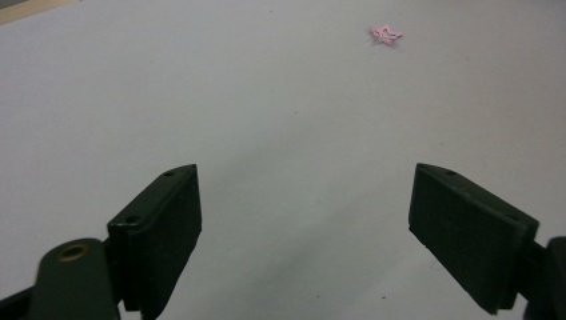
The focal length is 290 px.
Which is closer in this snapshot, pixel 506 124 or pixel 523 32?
pixel 506 124

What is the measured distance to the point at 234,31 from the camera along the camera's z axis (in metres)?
0.272

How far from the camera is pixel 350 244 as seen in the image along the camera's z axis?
16.0cm

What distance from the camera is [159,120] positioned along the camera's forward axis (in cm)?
21.7

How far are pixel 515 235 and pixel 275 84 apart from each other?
0.637 ft

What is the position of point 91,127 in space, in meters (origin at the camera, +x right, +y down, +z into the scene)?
(-0.144, -0.025, 0.216)

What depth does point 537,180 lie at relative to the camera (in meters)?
0.175

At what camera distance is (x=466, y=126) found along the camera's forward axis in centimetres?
20.1

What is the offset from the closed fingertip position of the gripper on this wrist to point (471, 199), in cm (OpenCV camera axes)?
(3.8, 0.2, -4.1)

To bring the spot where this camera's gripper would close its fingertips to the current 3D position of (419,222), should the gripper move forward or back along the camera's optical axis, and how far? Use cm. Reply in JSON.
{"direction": "back", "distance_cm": 2.0}

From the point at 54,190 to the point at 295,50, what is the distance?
209mm

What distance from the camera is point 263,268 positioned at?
0.155 metres

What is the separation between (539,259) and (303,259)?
11.0cm

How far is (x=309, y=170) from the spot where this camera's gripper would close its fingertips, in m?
0.074

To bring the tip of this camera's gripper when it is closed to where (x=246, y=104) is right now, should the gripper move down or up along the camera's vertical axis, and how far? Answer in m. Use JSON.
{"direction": "up", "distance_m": 0.050}

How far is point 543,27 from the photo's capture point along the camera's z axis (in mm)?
254

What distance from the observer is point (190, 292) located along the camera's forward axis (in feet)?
0.494

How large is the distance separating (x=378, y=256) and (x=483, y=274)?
0.292 ft

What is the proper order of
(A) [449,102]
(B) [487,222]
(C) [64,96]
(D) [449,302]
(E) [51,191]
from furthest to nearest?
1. (C) [64,96]
2. (A) [449,102]
3. (E) [51,191]
4. (D) [449,302]
5. (B) [487,222]

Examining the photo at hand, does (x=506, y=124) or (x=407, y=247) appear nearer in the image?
(x=407, y=247)

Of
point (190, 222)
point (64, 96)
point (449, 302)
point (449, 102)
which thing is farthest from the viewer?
point (64, 96)

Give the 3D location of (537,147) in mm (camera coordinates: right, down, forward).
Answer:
(166, -8, 188)

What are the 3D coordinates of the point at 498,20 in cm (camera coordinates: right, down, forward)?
(19.6, -12.7, 26.2)

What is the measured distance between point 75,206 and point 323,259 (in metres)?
0.157

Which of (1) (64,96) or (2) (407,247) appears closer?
(2) (407,247)

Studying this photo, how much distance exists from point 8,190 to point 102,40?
159 millimetres

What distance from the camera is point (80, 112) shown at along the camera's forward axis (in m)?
0.225
